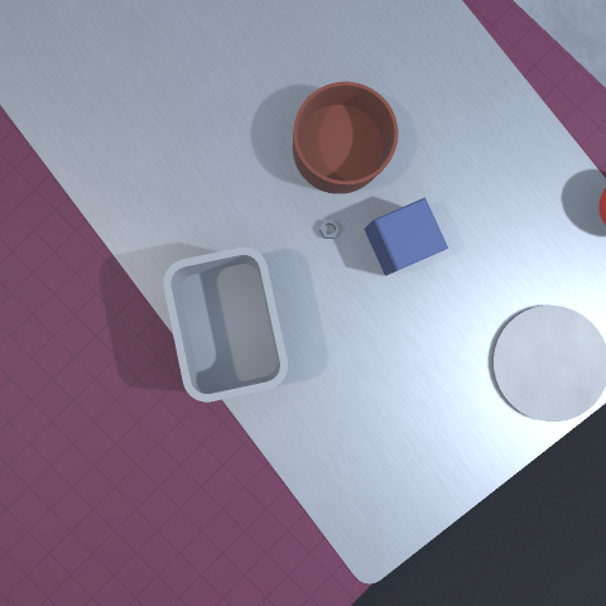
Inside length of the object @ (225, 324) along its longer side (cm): 8.6
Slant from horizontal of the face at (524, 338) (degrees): 0
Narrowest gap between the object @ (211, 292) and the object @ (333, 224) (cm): 5.1
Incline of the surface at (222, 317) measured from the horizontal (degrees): 0
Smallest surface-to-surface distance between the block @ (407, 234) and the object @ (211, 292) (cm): 8.2
